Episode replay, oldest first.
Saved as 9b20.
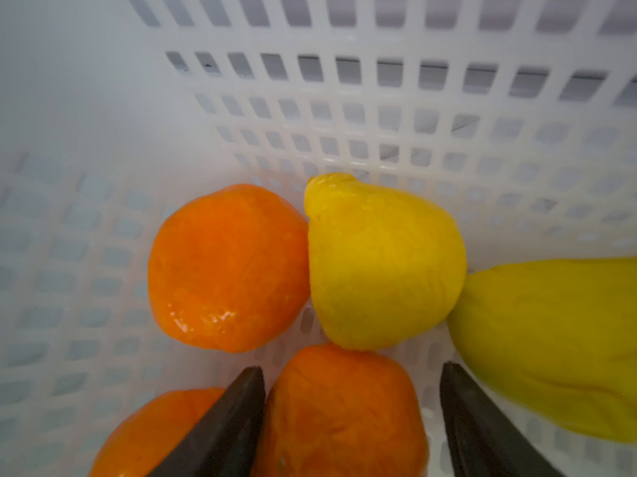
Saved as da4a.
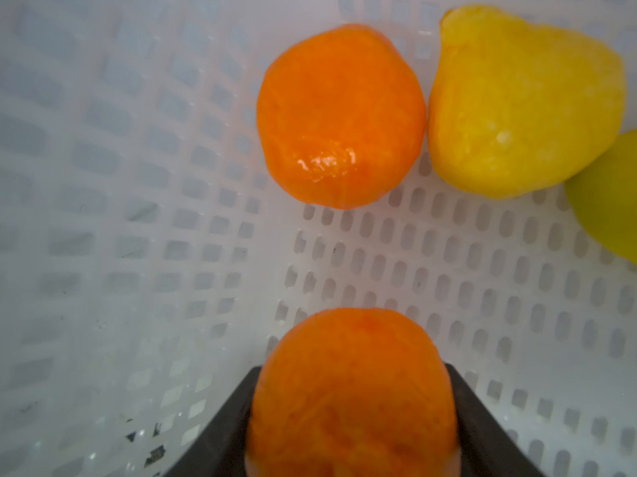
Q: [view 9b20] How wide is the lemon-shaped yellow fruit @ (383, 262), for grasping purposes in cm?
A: 4.8 cm
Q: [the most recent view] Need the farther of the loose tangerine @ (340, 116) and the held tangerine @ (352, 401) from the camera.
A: The loose tangerine
